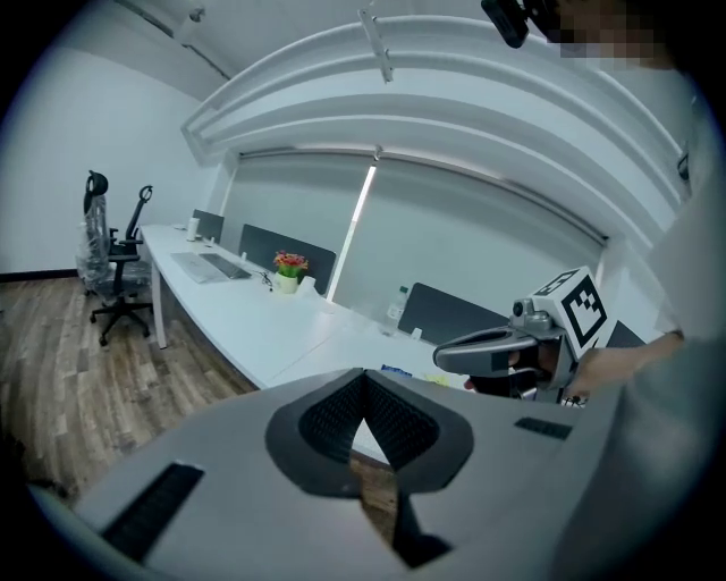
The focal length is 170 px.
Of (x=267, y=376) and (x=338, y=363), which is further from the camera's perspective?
(x=338, y=363)

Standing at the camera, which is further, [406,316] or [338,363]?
[406,316]

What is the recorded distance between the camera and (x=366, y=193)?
108.4 cm

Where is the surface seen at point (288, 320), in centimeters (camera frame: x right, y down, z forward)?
(-25.7, 11.9, 56.2)

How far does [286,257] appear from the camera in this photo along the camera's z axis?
2.533ft

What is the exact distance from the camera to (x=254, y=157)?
1.454 metres

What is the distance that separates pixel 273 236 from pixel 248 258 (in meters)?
0.281

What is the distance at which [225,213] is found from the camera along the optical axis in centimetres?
164.3

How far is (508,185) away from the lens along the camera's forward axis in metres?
0.759

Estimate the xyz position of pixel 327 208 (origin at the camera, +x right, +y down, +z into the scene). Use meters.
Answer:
(-0.261, -0.578, 1.188)

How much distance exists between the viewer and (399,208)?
1021mm

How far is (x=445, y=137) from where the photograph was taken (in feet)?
2.386

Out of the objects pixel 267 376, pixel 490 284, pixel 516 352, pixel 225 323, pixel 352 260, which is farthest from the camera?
pixel 352 260

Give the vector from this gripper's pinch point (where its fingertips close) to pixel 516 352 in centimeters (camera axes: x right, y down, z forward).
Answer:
(14.2, 1.1, 1.8)

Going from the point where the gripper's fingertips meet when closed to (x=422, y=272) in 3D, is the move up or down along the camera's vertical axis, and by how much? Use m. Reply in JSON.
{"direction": "up", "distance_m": 0.136}

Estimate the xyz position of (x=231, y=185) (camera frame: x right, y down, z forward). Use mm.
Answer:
(-1580, -1223, 1599)

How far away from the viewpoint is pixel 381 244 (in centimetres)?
107.7

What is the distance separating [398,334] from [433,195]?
849 millimetres

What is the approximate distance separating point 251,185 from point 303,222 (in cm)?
93.1

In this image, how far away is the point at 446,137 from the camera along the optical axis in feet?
2.373

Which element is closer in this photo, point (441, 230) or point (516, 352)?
point (516, 352)

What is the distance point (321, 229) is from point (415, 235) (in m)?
0.670

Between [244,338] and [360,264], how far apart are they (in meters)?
0.851

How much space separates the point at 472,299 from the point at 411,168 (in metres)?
0.915

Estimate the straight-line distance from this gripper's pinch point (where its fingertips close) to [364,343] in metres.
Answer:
0.502

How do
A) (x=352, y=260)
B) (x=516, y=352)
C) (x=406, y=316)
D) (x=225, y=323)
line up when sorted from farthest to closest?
(x=352, y=260) > (x=406, y=316) > (x=225, y=323) > (x=516, y=352)

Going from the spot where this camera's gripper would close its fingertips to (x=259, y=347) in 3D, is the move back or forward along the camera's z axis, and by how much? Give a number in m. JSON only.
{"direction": "forward", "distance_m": 0.271}
